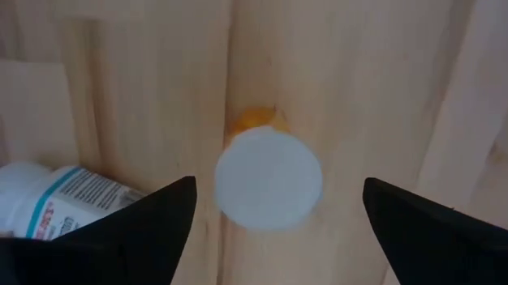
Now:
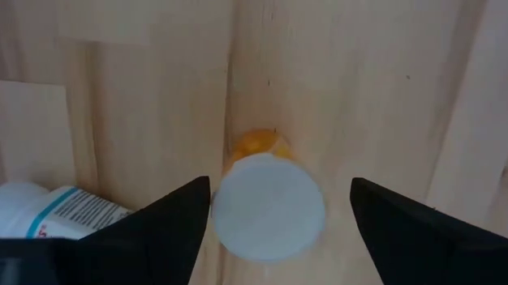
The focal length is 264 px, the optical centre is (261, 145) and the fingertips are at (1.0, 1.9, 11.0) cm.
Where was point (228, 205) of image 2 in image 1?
[228, 178]
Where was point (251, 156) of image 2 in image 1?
[250, 130]
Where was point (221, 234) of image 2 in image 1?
[222, 204]
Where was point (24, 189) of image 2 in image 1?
[26, 170]
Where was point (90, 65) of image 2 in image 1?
[89, 43]
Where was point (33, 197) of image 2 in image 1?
[36, 178]
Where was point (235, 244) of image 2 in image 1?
[235, 213]
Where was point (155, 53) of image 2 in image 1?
[154, 30]
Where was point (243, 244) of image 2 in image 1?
[242, 213]
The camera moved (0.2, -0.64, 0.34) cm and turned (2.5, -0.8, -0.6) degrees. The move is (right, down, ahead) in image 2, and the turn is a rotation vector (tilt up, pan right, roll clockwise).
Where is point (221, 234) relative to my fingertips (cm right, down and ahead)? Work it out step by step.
Match in image 1: (222, 204)
Lens distortion: small
Without the rotation = (222, 204) rotated by (-2.5, 0.8, 0.6) degrees = (225, 216)
Parallax in y = 216 - 234 = -18 px
Pixels from centre = 216 - 145 = 71 px
Depth = (focal length * move down - pixels from centre * move ahead) / parallax = (264 * (-0.64) - 71 * 0.34) / (-18) = (-168.96 - 24.14) / (-18) = -193.1 / (-18) = 10.7 cm
Right of the camera = (x - centre x) * depth / focal length = (221 - 261) * 10.7 / 264 = -1.6 cm
Down from the camera = (y - centre y) * depth / focal length = (234 - 145) * 10.7 / 264 = 3.6 cm
From the fingertips = (right, down, depth) - fingertips = (-1.6, 3.6, 10.7) - (1.0, 1.9, 11.0) = (-2.6, 1.7, -0.3) cm
Between the fingers? maybe
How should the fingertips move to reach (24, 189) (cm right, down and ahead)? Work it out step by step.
Match in image 1: (26, 170)
Lens distortion: small, but the point shifts too little to triangulate reliably
Depth by eye ≈ 14.8 cm
Right of the camera ≈ -13.5 cm
Down from the camera ≈ 2.5 cm
From the fingertips = (right, down, depth) - fingertips = (-13.5, 2.5, 14.8) - (1.0, 1.9, 11.0) = (-14.5, 0.6, 3.8) cm
Between the fingers? no
